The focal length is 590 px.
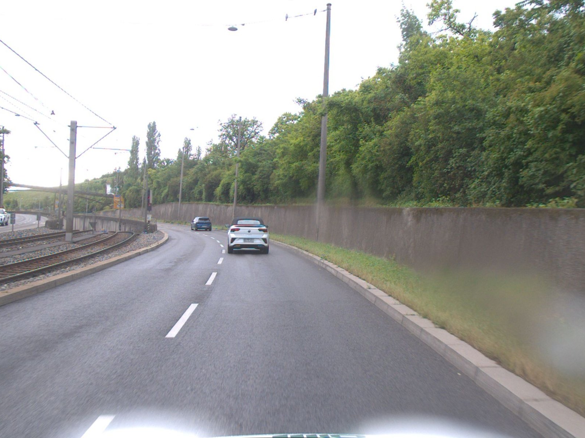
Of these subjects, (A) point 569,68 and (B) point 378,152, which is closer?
(A) point 569,68

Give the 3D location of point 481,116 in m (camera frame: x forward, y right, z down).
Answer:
(13.75, 4.40, -2.28)

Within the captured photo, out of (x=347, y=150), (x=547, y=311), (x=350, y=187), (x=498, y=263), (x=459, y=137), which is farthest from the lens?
(x=350, y=187)

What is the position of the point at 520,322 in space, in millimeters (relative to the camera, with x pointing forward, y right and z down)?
(6631, 2546, 1100)

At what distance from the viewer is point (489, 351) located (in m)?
6.17

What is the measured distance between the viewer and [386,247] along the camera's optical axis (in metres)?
16.8

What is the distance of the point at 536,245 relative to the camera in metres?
8.00

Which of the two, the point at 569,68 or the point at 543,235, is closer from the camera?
the point at 543,235

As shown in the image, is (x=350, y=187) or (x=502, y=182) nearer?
(x=502, y=182)

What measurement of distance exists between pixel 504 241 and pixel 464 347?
3.18 metres

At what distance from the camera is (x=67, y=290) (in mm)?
12001

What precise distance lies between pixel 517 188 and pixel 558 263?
631cm

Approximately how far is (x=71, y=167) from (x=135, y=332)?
2727 centimetres

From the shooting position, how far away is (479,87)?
14.0 meters

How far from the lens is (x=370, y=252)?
1874cm

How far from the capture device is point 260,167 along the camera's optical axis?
58.9 metres

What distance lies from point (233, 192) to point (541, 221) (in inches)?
2392

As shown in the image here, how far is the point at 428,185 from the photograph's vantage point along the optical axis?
1757cm

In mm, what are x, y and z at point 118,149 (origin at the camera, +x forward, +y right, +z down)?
(33413, -9860, -3766)

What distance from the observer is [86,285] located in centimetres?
1294

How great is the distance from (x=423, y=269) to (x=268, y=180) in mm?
42550

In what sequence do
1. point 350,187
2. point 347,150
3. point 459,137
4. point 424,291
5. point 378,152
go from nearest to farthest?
point 424,291, point 459,137, point 378,152, point 347,150, point 350,187

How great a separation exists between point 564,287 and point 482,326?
3.83ft
